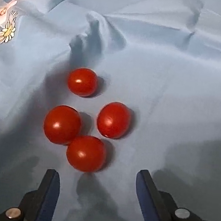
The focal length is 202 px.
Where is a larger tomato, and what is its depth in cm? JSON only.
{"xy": [62, 124], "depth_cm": 15.2}
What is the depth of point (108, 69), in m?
0.207
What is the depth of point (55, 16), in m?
0.265
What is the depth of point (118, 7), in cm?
27.1
